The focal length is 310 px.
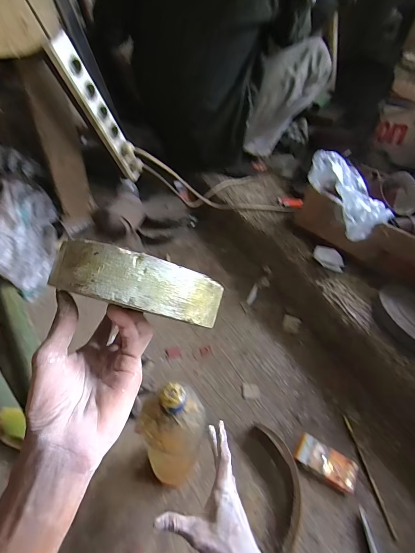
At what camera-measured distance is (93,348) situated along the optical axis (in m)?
0.287

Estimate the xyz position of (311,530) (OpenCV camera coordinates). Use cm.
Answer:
(17.7, 43.3, 53.3)

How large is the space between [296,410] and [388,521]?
0.227 meters

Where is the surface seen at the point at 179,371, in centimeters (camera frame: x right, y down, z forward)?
(-6.4, 21.6, 71.4)

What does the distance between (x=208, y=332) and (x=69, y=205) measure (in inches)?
21.86

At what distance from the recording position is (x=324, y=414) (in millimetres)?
673

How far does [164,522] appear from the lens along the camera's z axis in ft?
1.306

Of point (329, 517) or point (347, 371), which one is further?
point (347, 371)

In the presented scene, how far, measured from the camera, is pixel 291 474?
0.587 metres

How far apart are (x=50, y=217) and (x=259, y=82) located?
73.9cm

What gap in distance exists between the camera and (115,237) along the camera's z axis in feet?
3.220

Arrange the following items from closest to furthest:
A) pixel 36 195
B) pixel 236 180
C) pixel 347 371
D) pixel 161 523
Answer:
pixel 161 523, pixel 347 371, pixel 36 195, pixel 236 180

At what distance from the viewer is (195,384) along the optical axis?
68.7 centimetres

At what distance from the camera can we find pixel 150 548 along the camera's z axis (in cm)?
51.2

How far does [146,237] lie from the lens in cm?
97.7

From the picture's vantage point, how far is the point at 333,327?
734mm

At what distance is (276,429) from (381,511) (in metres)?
0.217

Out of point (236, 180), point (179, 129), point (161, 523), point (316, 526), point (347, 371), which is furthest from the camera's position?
point (236, 180)

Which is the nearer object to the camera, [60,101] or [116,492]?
[116,492]

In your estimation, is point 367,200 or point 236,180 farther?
point 236,180

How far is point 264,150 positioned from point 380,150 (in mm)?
439

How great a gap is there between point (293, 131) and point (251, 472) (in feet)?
4.229

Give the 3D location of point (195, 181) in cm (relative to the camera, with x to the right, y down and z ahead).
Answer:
(-4.3, -33.6, 110.5)
